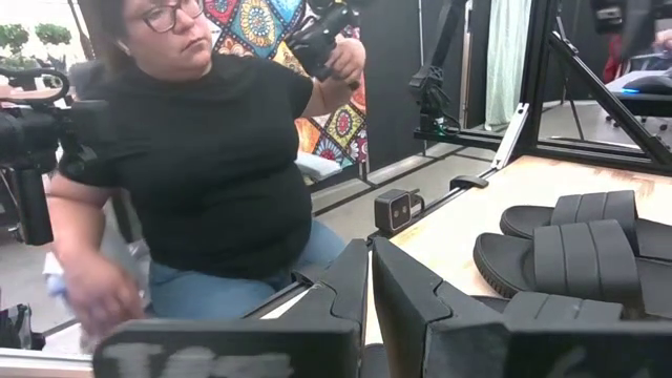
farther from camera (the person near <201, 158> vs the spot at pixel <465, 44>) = spot at pixel <465, 44>
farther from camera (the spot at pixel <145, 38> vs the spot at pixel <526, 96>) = spot at pixel <526, 96>
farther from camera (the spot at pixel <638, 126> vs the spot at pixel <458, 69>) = spot at pixel <458, 69>
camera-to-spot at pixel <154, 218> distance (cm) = 52
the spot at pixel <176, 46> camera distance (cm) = 47
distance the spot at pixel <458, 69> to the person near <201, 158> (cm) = 331
